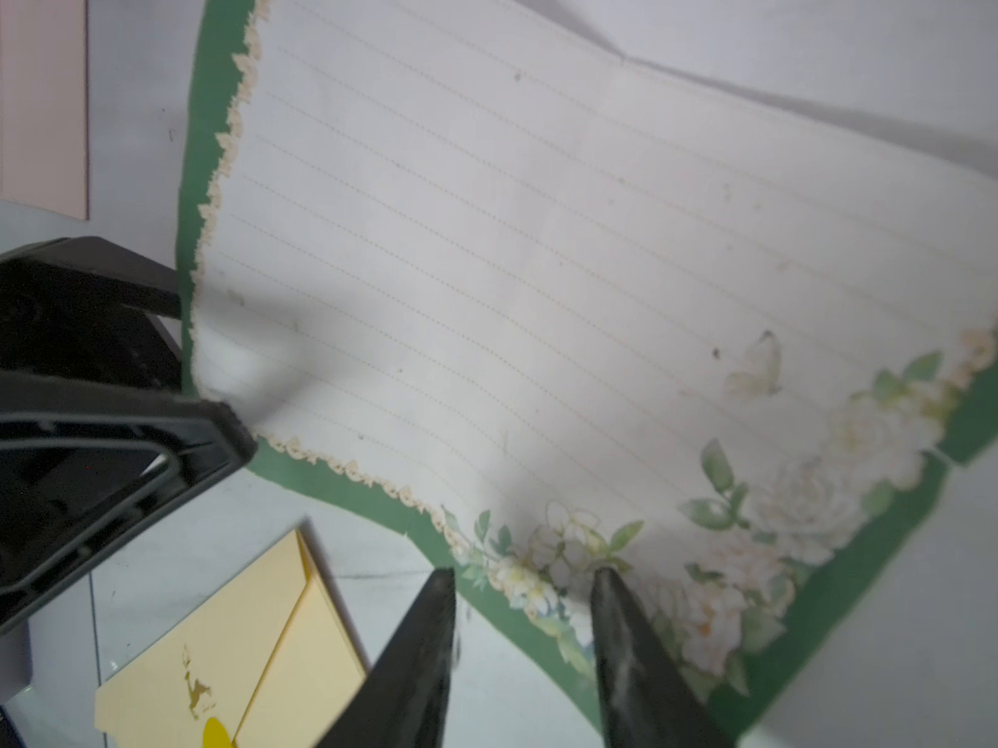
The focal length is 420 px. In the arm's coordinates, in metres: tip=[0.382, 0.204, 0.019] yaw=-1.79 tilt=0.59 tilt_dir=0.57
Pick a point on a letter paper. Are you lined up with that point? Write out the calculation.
Letter paper: at (520, 258)
Spot straight below the gripper: (542, 574)
Offset right in the image: about -0.004 m
Offset up in the image: about 0.072 m
Image right, in the arm's axes = (cos(yaw), sin(yaw)) = (cos(-1.79), sin(-1.79)) = (-0.217, -0.976)
Image up, in the arm's axes = (-sin(yaw), cos(yaw)) = (0.976, -0.217)
Move = offset right * image right + offset up * image up = -0.004 * (-0.217, -0.976) + 0.072 * (0.976, -0.217) = (0.071, -0.012) m
New position = tip + move = (0.382, 0.204) + (0.071, -0.012) = (0.453, 0.192) m
Length of the move = sqrt(0.071^2 + (-0.012)^2) = 0.072 m
Lined up (within 0.02 m)? 0.072 >= 0.02, so no
